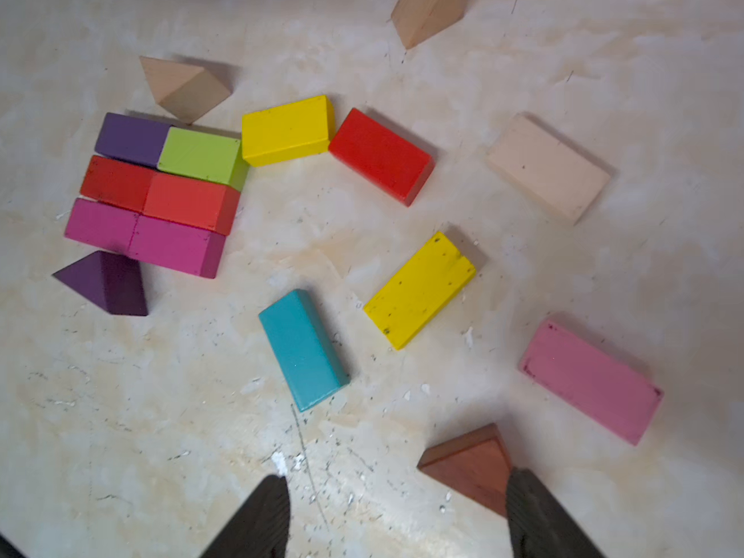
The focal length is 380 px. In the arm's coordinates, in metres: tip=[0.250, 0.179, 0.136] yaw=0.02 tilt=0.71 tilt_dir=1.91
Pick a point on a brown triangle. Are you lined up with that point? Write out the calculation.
Brown triangle: at (471, 465)
Spot straight below the gripper: (455, 420)
Error right in the picture ~ 0.012 m
Error up in the picture ~ -0.015 m
Picture right, in the arm's axes = (cos(yaw), sin(yaw)) = (cos(0.02), sin(0.02)) = (1.000, 0.020)
Picture up, in the arm's axes = (-sin(yaw), cos(yaw)) = (-0.020, 1.000)
Move = error right * picture right + error up * picture up = 0.012 * (1.000, 0.020) + (-0.015) * (-0.020, 1.000) = (0.012, -0.015) m
Target = tip + move = (0.250, 0.179) + (0.012, -0.015) = (0.262, 0.164) m
Length of the move = sqrt(0.012**2 + (-0.015)**2) = 0.019 m
Lined up (within 0.02 m)? 0.019 < 0.02, so yes
